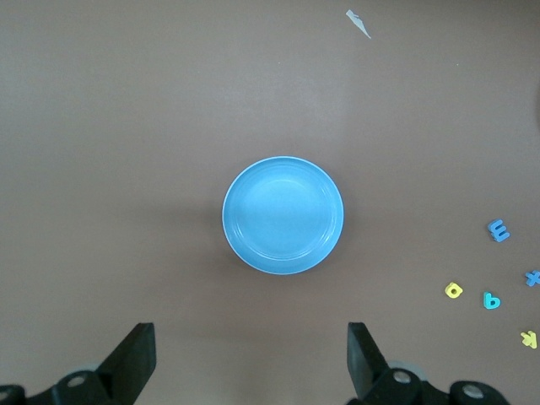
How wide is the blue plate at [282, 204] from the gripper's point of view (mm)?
Roughly 196 mm.
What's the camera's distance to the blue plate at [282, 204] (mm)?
Looks like 548 mm.
